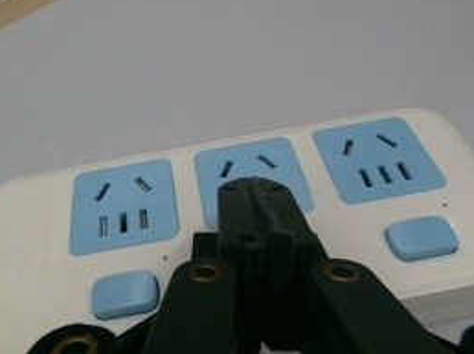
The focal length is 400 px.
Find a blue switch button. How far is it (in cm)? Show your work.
Pixel: (421, 239)
Endpoints: (388, 245), (455, 231)
Size in the image = sqrt((455 - 388)**2 + (245 - 231)**2) = 68 px
Physical size ~ 1.9 cm
Depth = focal length * physical size / size in the image = 400 * 1.9 / 68 = 11.2 cm
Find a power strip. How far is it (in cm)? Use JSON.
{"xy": [26, 265], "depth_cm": 12.0}
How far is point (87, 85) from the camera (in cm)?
22.1
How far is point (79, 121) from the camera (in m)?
0.202
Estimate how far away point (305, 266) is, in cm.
8.2
